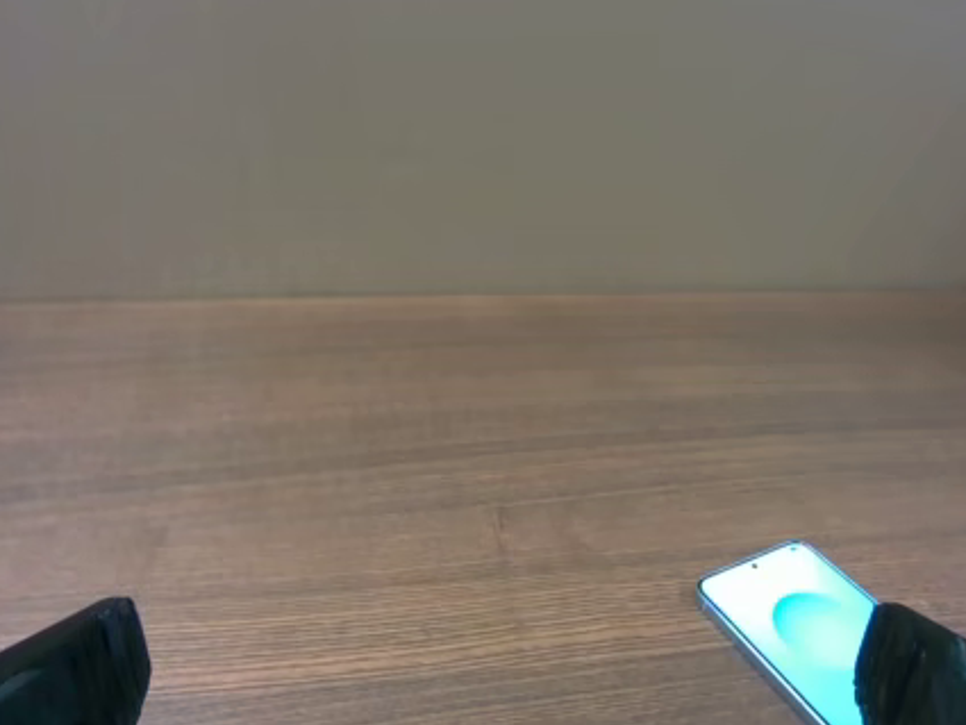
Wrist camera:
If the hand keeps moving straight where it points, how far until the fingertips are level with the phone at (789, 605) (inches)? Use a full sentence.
Projected onto the approach axis, the distance from the fingertips to the phone at (789, 605) comes to 7.0 in.
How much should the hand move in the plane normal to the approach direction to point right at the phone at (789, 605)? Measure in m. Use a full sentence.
In the tool frame, pointing the fingers straight at the phone at (789, 605) calls for a shift of 0.122 m right and 0.162 m down.
